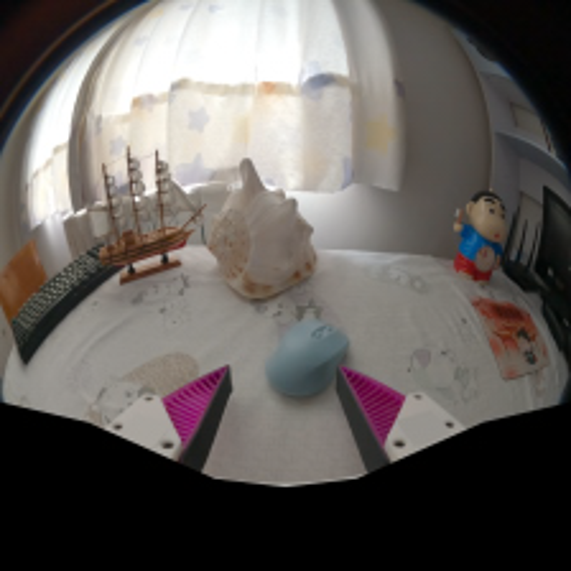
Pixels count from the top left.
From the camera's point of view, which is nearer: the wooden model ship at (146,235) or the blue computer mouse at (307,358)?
The blue computer mouse.
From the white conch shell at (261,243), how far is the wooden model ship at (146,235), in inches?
Roughly 8.6 inches.
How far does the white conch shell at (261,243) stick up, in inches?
Roughly 5.9 inches.
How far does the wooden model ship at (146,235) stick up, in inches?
Roughly 7.6 inches.
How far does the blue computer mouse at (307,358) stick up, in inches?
Roughly 1.4 inches.
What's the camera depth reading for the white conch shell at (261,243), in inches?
Roughly 11.5 inches.
